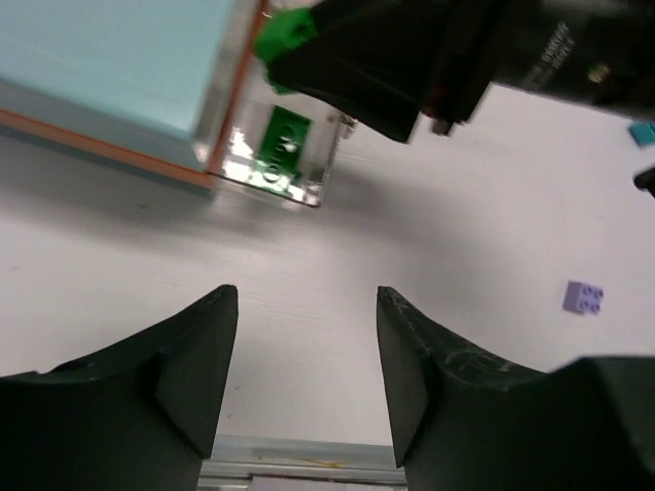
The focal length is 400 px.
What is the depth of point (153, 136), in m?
0.168
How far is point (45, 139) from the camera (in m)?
0.352
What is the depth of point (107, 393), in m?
0.061
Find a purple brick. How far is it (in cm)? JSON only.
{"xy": [583, 299], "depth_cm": 45.4}
